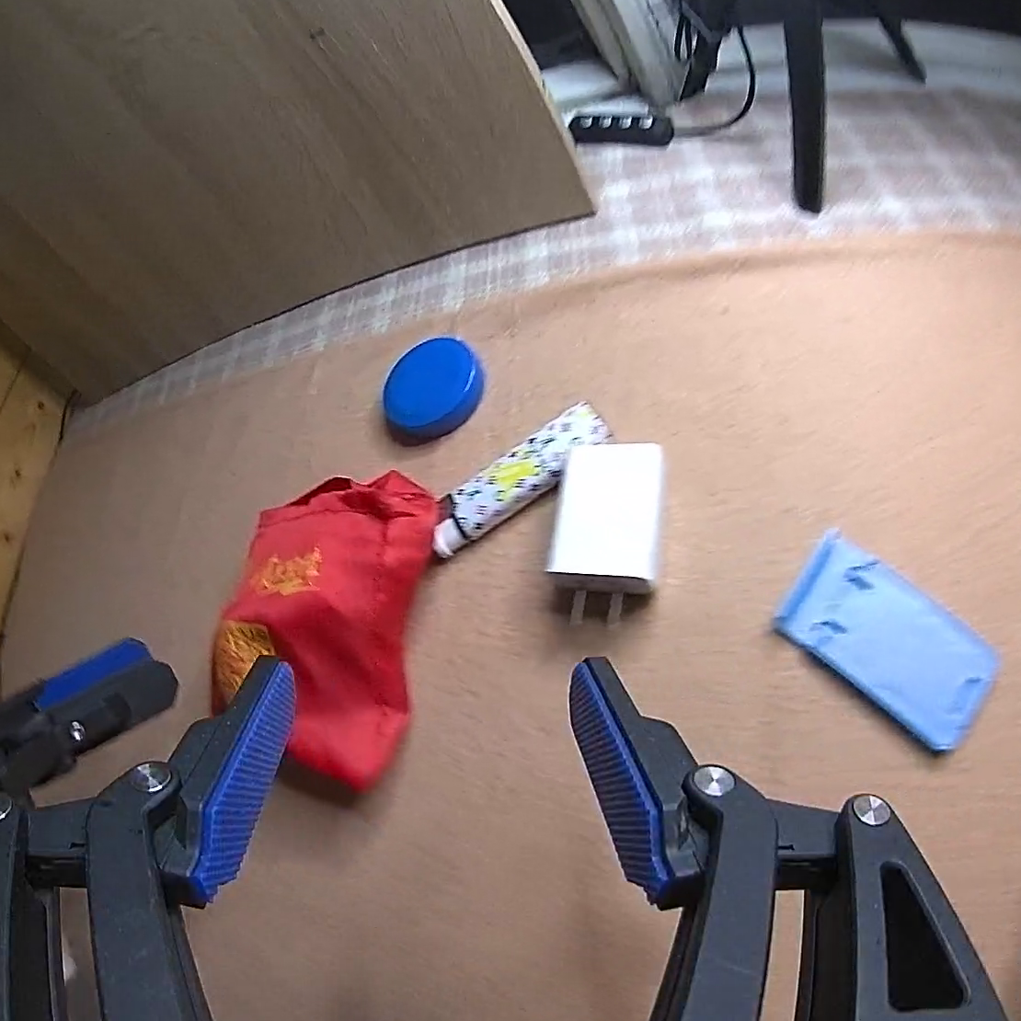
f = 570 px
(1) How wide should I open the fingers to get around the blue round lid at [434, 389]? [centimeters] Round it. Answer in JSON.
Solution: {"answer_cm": 5}
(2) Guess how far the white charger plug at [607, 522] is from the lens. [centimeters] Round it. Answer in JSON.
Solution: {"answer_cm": 17}
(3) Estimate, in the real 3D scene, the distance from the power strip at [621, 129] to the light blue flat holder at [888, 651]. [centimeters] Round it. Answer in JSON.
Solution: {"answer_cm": 30}
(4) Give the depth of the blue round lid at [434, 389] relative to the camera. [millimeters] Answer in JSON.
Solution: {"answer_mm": 252}
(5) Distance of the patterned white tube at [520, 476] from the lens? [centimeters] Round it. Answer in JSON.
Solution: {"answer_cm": 21}
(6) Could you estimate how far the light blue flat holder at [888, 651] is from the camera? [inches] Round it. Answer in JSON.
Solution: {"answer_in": 5}
